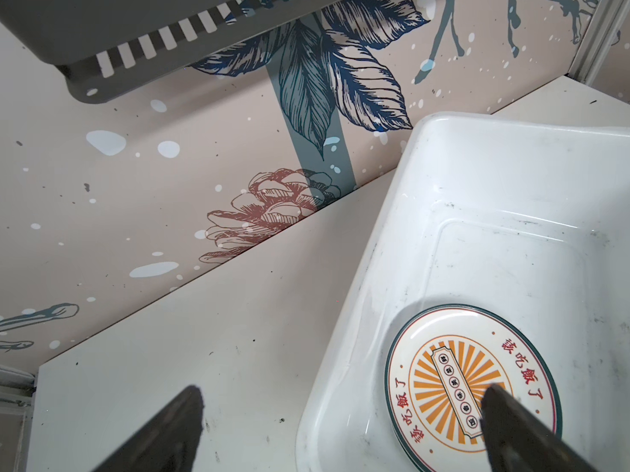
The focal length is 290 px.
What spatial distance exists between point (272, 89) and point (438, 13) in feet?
0.879

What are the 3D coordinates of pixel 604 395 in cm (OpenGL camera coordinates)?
(31.6, -16.2, -28.7)

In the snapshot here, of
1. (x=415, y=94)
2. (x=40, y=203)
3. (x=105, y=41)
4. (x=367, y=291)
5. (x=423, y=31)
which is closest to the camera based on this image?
(x=105, y=41)

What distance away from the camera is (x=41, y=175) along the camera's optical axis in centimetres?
34.7

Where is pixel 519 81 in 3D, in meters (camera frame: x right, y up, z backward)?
(0.424, 0.299, -0.556)

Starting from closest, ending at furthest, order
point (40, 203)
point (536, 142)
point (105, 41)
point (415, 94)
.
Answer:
1. point (105, 41)
2. point (536, 142)
3. point (40, 203)
4. point (415, 94)

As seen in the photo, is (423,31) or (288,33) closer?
(288,33)

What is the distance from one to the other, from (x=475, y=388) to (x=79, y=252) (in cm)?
53.2

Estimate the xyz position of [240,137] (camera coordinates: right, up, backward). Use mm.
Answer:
(-101, 128, -410)

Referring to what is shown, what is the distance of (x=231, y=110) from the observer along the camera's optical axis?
0.384m

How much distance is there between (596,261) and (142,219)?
630 millimetres

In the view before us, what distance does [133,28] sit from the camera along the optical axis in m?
0.168

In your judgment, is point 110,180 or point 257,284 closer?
point 110,180

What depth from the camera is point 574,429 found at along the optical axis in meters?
0.281

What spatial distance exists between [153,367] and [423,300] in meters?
0.401

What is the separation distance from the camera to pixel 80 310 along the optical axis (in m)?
0.478

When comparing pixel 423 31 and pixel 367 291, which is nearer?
pixel 367 291

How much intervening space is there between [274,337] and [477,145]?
380 millimetres

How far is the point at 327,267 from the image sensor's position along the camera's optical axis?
0.464m

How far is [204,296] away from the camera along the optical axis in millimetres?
491

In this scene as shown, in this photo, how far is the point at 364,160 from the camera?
20.78 inches

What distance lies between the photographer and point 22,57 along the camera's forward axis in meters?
0.282

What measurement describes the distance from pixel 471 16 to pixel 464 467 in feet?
1.875
